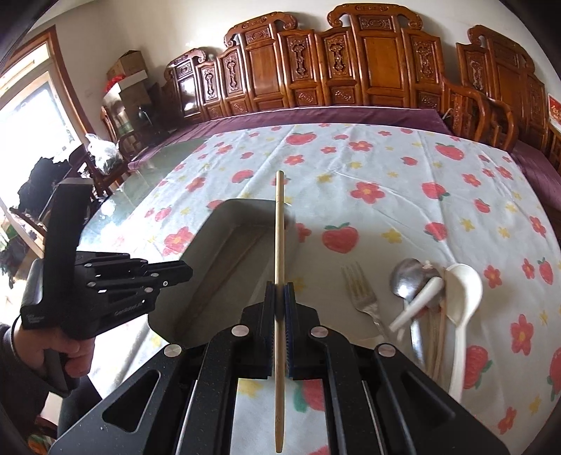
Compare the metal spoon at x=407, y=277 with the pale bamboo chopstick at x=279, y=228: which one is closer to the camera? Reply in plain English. When the metal spoon at x=407, y=277 and the pale bamboo chopstick at x=279, y=228 are compared by distance to the camera, the closer is the pale bamboo chopstick.
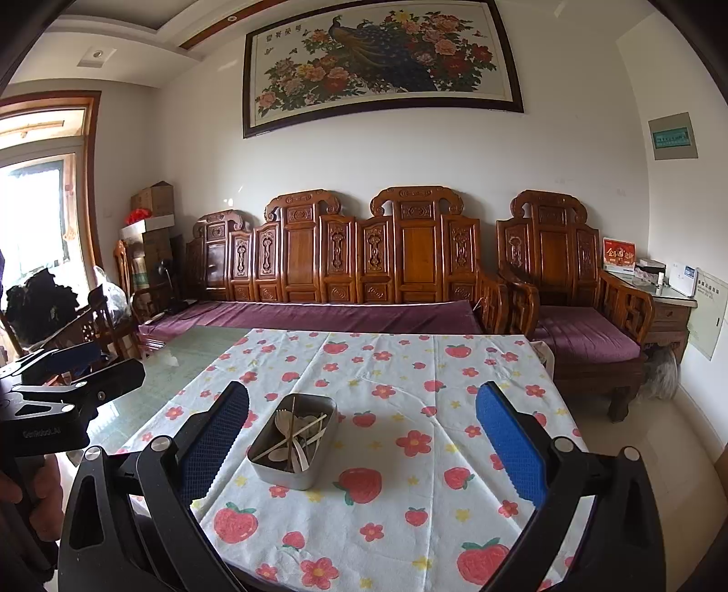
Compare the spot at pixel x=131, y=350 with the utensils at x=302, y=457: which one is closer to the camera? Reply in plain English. When the spot at pixel x=131, y=350 and the utensils at x=302, y=457 are compared by distance to the camera, the closer is the utensils at x=302, y=457.
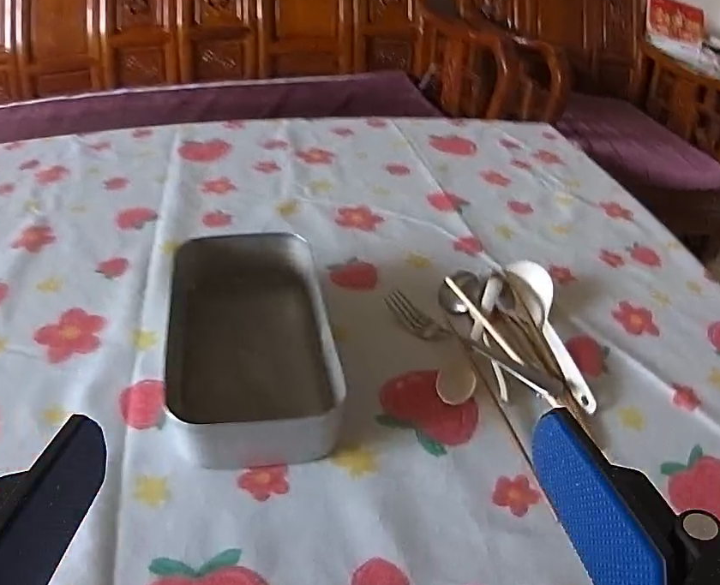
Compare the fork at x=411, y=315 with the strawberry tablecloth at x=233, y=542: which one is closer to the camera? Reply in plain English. When the fork at x=411, y=315 and the strawberry tablecloth at x=233, y=542 are compared by distance to the camera, the closer is the strawberry tablecloth.
